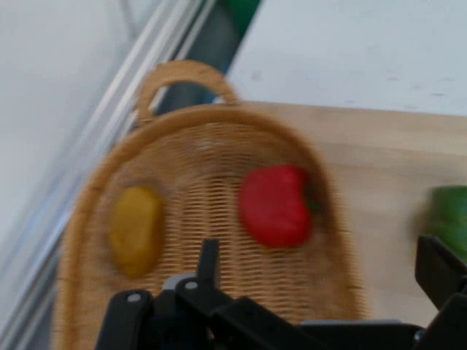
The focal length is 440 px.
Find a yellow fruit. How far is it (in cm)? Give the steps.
Pixel: (136, 220)
Edges: (136, 187), (136, 277)
Size in the image = 277 - 187 = 90 px
True size ≈ 8.7 cm
Depth = focal length × true size / size in the image = 440 × 8.7 / 90 = 42.5 cm
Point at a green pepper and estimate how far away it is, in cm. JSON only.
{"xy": [446, 225], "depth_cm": 34.4}
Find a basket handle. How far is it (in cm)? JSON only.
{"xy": [188, 71], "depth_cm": 41.5}
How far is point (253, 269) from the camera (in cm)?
42.4
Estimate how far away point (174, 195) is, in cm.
47.9
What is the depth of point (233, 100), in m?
0.427
